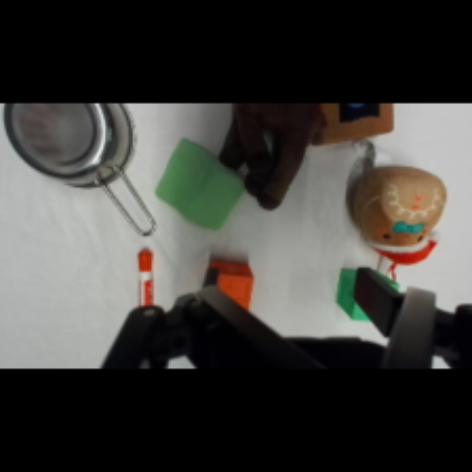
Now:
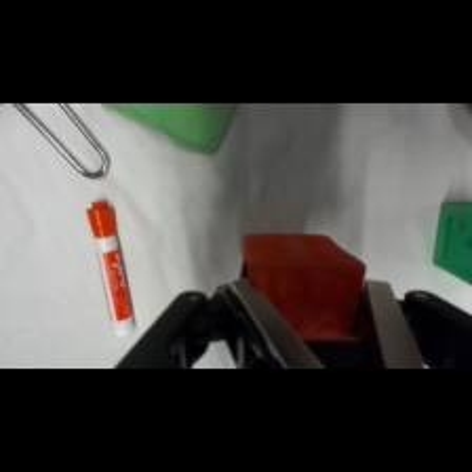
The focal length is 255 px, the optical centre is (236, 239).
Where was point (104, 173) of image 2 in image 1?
[151, 233]
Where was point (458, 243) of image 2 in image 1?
[346, 292]
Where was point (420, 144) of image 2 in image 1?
[330, 237]
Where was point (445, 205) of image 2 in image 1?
[343, 270]
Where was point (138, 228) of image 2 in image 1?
[165, 267]
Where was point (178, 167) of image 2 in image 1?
[196, 234]
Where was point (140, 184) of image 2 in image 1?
[171, 241]
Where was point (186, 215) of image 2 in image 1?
[197, 262]
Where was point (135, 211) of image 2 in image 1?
[166, 257]
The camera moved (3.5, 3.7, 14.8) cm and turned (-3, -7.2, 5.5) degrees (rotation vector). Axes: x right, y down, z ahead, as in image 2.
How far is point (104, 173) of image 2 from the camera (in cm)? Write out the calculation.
Same point in image 1: (151, 233)
Lens distortion: small
Corrected for the turn = (151, 233) rotated by (3, 7.2, -5.5) degrees = (184, 226)
Disparity in x = 184 - 104 = 80 px
Pixels from centre = 184 - 236 = -52 px
Depth = (focal length × move right - pixels from centre × move ahead) / disparity = (255 × 3.5 - (-52) × 14.8) / 80 = (892.5 - (-769.6)) / 80 = 1662.1 / 80 = 20.8 cm
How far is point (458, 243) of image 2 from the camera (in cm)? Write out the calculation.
Same point in image 1: (346, 292)
Lens distortion: small
Corrected for the turn = (346, 292) rotated by (3, 7.2, -5.5) degrees = (390, 268)
Disparity in x = 390 - 458 = -68 px
Pixels from centre = 390 - 236 = 154 px
Depth = (focal length × move right - pixels from centre × move ahead) / disparity = (255 × 3.5 - 154 × 14.8) / (-68) = (892.5 - 2279.2) / (-68) = -1386.7 / (-68) = 20.4 cm
